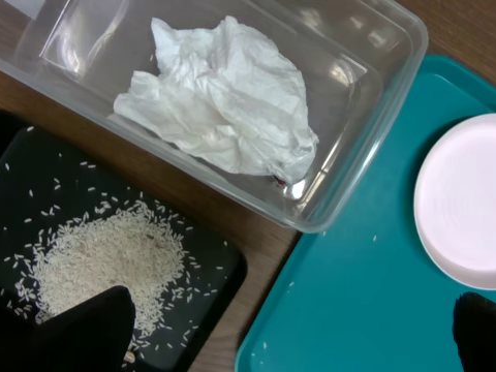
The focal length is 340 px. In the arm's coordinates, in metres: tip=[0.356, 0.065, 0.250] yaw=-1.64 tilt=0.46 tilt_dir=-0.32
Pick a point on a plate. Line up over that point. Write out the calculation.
Plate: pixel (495, 191)
Spot straight below the gripper: (264, 215)
Offset right in the picture ≈ 0.257 m
Offset up in the picture ≈ 0.028 m
Picture right, in the arm's axes = (cos(yaw), sin(yaw)) = (cos(-1.64), sin(-1.64)) = (-0.069, -0.998)
Picture up, in the arm's axes = (-sin(yaw), cos(yaw)) = (0.998, -0.069)
Move = offset right × picture right + offset up × picture up = 0.257 × (-0.069, -0.998) + 0.028 × (0.998, -0.069) = (0.010, -0.258) m
Target = tip + move = (0.356, 0.065) + (0.010, -0.258) = (0.366, -0.193) m
Distance to move = √(0.010² + (-0.258)²) = 0.258 m
Lined up to begin with (within 0.02 m)? 0.258 ≥ 0.02, so no
